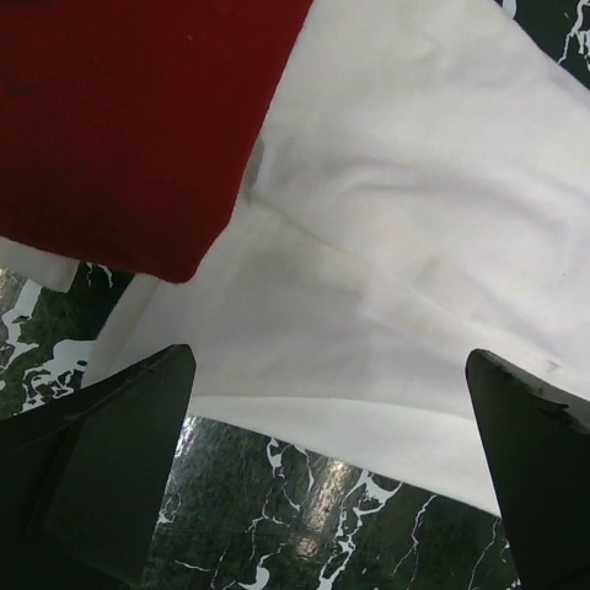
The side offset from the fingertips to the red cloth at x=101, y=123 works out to 40 millimeters to the left.
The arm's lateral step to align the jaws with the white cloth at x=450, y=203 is 54 millimeters to the right.
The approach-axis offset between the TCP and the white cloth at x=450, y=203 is 95 millimeters.
